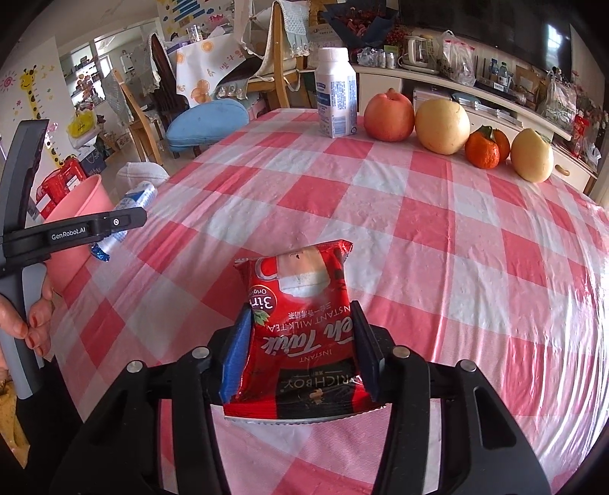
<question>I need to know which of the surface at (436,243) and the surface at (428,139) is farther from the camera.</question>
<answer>The surface at (428,139)</answer>
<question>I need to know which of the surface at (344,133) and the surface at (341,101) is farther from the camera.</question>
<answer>The surface at (344,133)</answer>
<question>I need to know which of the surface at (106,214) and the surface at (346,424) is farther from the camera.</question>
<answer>The surface at (106,214)</answer>
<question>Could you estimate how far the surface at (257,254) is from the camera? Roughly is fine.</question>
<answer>184 millimeters</answer>
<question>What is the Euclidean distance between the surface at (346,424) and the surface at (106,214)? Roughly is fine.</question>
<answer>220 millimeters</answer>
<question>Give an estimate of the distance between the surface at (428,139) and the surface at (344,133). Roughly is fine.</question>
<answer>123 millimeters</answer>
